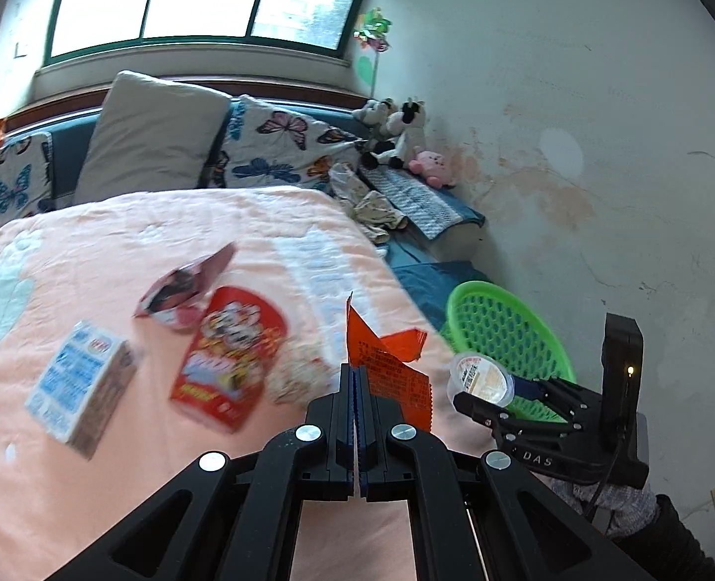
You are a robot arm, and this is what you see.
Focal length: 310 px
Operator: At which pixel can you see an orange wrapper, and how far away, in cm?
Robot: (389, 371), 14.7 cm
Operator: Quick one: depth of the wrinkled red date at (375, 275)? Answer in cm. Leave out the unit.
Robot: not in this picture
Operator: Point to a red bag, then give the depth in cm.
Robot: (230, 356), 20.3 cm
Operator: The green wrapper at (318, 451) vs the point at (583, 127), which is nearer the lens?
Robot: not in view
